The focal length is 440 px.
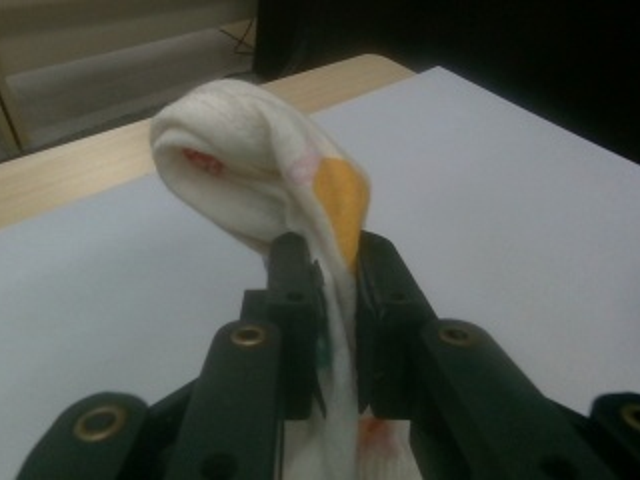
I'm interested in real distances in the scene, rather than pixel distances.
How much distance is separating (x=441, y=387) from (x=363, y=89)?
50.5 cm

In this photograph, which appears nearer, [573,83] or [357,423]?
[357,423]

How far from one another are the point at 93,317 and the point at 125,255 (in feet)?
0.159

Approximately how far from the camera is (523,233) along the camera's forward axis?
1.162 feet

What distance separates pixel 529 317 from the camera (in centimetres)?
29.6

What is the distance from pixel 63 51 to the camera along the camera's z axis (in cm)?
119.7

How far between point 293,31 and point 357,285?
4.825ft

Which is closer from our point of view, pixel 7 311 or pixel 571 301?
pixel 7 311

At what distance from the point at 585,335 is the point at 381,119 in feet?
0.855

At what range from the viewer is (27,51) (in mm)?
1130

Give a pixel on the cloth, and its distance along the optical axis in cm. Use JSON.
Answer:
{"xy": [263, 171], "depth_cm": 10.8}

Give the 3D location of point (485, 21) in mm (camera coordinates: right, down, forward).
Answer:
(307, -410, 834)

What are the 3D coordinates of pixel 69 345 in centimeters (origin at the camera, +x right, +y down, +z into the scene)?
(-13.7, 5.7, 22.6)

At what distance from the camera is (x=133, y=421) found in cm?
5.5

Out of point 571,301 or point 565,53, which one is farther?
point 565,53

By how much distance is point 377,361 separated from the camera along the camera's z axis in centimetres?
7.9

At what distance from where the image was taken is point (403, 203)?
1.168ft

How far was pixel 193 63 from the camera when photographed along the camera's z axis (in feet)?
5.786
